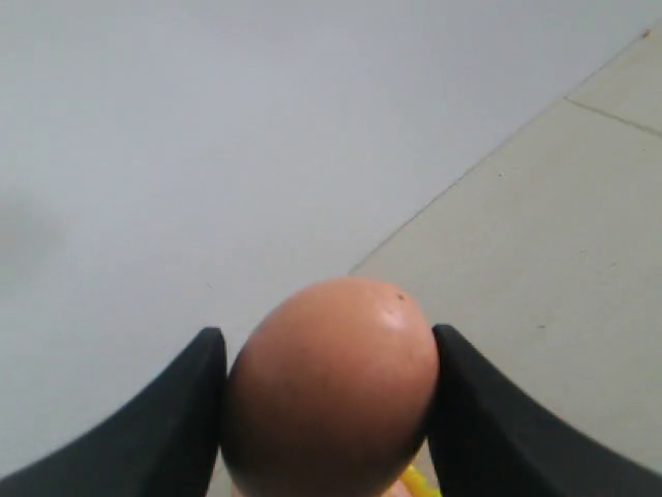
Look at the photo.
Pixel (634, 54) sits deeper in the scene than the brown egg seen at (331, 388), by 0.410 m.
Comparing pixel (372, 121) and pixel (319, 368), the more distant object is pixel (372, 121).
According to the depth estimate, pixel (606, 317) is 0.364 m from the camera.
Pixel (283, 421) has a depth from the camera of 0.090 m.
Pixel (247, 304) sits 0.441 m from the camera.
